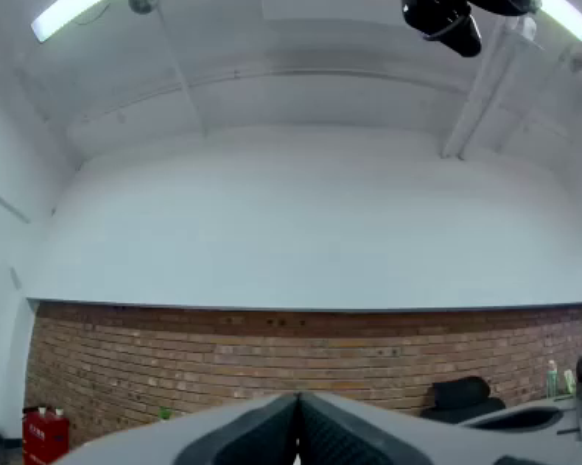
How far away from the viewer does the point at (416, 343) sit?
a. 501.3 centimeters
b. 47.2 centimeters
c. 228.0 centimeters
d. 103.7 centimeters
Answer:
d
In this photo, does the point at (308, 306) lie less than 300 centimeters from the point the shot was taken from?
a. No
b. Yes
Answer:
b
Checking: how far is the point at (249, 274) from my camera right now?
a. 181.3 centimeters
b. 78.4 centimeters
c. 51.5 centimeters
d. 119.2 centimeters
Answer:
d
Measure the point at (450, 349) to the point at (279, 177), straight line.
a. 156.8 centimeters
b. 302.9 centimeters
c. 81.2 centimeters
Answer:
a
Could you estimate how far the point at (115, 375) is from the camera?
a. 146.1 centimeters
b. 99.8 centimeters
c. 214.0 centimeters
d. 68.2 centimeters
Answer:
b
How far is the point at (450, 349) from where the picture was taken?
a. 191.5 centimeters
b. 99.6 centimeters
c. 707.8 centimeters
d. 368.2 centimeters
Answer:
b
